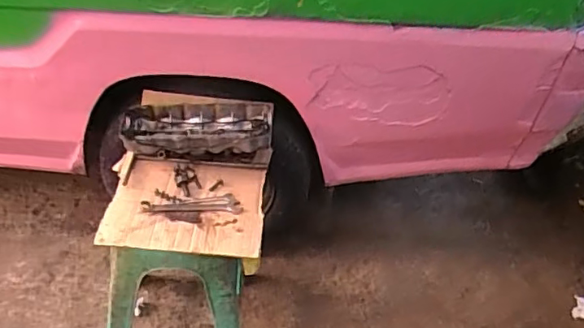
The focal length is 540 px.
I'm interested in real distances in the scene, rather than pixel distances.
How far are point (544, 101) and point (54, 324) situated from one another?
4.219 feet

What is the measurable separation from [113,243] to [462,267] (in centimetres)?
106.6

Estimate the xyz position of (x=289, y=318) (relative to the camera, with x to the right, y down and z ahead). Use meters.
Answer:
(-0.005, 0.416, 1.449)

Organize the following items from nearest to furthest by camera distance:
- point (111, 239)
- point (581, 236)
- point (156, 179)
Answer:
point (111, 239) < point (156, 179) < point (581, 236)

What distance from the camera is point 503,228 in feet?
5.759

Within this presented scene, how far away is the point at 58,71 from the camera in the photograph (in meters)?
1.154

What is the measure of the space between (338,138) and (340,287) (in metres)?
0.498

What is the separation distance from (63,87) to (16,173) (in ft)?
2.072

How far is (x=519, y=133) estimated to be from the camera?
1256mm

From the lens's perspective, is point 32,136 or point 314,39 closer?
point 314,39

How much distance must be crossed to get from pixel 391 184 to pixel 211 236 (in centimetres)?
91.0

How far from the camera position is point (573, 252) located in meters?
1.711

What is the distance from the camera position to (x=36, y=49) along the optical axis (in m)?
1.125

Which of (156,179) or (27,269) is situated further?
(27,269)

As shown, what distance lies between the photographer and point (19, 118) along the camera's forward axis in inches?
49.31

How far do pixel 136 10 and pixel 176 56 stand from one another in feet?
0.394

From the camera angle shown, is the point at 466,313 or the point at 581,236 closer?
the point at 466,313

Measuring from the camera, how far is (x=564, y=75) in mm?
1137

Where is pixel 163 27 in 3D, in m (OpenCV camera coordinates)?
(-0.259, -0.277, 1.088)

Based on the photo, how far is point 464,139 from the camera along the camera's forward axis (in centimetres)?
126.8

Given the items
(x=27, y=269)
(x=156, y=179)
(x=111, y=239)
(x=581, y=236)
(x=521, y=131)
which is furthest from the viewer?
(x=581, y=236)

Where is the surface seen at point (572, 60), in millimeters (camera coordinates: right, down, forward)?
(575, -213, 1107)

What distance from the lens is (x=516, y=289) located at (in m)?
1.603
